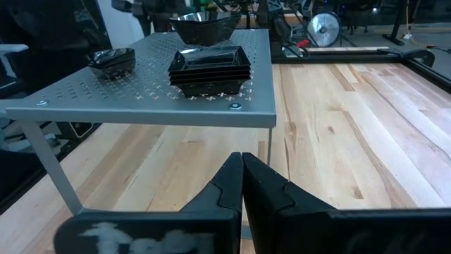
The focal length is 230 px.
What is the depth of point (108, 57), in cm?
24.5
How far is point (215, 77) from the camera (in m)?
0.18
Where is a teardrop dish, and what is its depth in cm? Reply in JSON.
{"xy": [113, 60], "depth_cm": 24.0}
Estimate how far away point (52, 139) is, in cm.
39.3
